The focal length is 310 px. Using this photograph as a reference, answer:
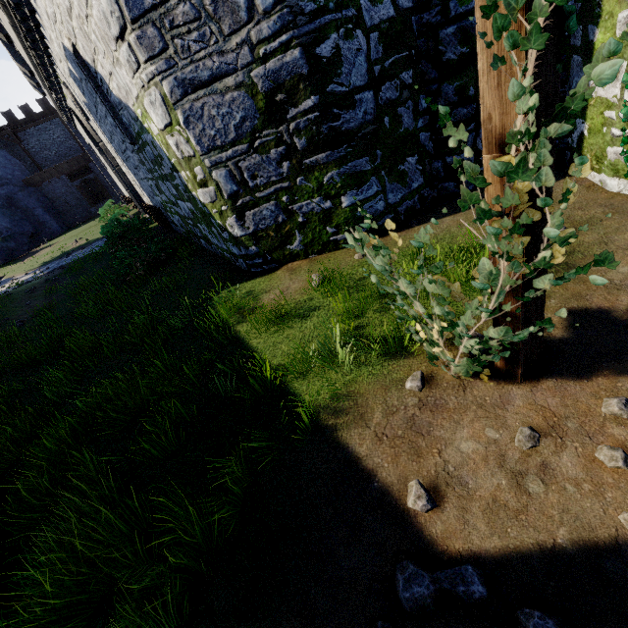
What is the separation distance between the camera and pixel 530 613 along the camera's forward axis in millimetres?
1710

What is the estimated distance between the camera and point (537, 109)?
168cm

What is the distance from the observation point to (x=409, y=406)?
3119 mm

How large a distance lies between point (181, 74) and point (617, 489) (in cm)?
700

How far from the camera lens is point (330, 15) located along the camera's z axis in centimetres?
441

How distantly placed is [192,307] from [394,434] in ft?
16.6

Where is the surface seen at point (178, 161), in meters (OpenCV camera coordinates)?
(-2.74, -3.08, 6.33)

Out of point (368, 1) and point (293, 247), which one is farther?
point (293, 247)

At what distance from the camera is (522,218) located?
1780 mm

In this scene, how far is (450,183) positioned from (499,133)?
5284 mm

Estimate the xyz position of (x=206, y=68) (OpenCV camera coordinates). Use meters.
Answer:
(-1.65, -3.78, 4.83)

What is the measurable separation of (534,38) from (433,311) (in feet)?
5.84

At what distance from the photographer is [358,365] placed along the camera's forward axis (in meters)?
3.79

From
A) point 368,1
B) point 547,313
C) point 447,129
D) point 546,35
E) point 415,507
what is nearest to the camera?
point 546,35

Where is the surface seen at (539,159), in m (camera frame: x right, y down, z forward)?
(1.13, -0.78, 1.58)

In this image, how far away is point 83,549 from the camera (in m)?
2.88

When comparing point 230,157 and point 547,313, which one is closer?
point 547,313

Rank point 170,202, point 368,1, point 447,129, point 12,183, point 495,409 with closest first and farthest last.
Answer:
point 447,129
point 495,409
point 368,1
point 170,202
point 12,183

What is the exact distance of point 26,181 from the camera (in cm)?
3312

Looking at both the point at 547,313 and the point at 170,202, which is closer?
the point at 547,313

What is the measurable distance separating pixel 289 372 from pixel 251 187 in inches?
146

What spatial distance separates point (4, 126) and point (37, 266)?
80.3ft

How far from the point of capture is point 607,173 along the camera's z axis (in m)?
4.60
